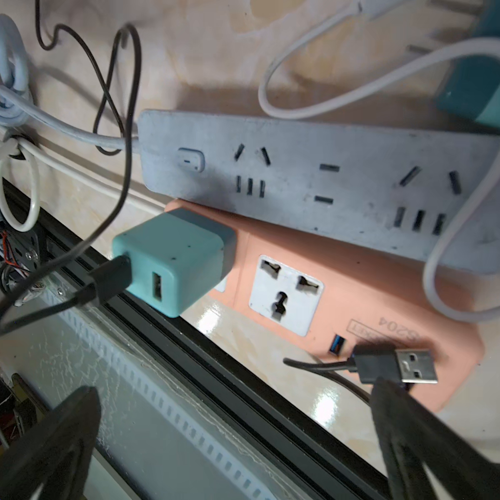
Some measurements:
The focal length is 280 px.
Aligning with the orange power strip at (385, 311). Lateral correction? Vertical correction? 64 millimeters right, 10 millimeters up
lateral/vertical alignment correction for the grey power strip at (339, 186) 43 millimeters right, 55 millimeters up
By how much should the gripper move forward to bring its tips level with the teal charger at (171, 263)? roughly 35 millimeters
Do we move right or left to line up with the teal charger at (171, 263)? left
Would you say the end effector should go up or down, in its camera view, to point directly at the teal charger at (171, 263)? up
How much space is there between your fingertips and the loose USB plug at (406, 365)? roughly 75 millimeters
